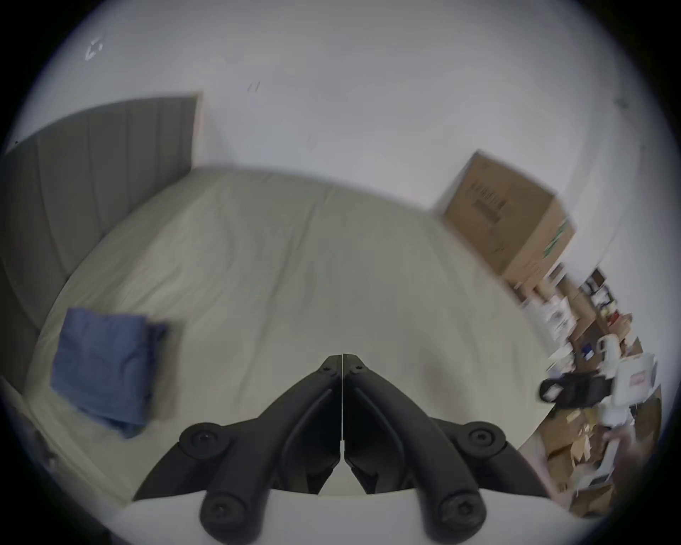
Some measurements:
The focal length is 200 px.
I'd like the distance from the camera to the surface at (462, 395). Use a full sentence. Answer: The depth of the surface at (462, 395) is 28.5 centimeters.
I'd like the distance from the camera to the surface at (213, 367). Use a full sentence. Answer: The depth of the surface at (213, 367) is 21.3 centimeters.
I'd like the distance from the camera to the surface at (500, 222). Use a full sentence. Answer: The depth of the surface at (500, 222) is 76.7 centimeters.
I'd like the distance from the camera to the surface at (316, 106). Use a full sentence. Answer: The depth of the surface at (316, 106) is 70.7 centimeters.
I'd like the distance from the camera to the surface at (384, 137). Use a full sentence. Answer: The depth of the surface at (384, 137) is 85.3 centimeters.
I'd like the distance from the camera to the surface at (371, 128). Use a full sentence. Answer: The depth of the surface at (371, 128) is 81.6 centimeters.
